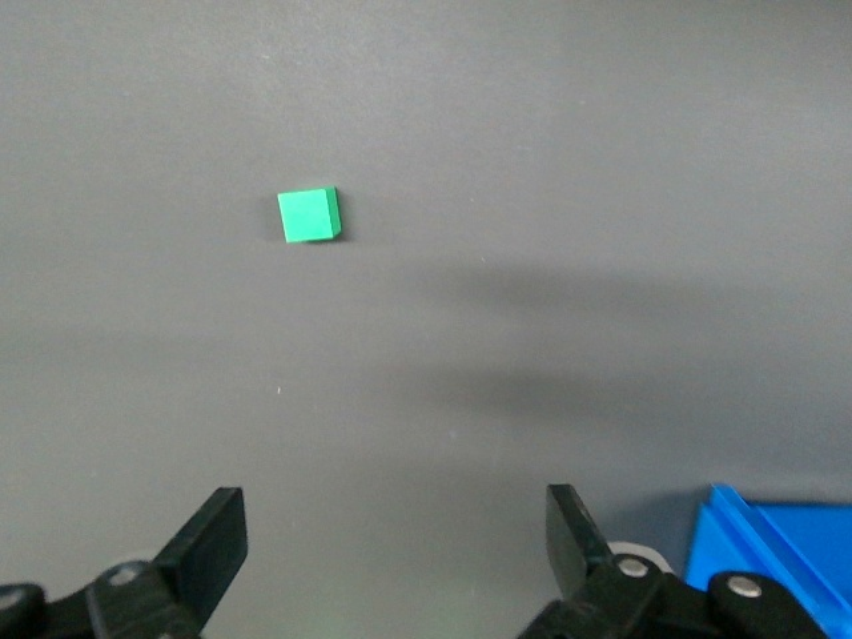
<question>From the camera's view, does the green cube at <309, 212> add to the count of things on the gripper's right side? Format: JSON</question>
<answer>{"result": "no"}</answer>
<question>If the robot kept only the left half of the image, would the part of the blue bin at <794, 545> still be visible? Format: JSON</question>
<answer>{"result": "no"}</answer>
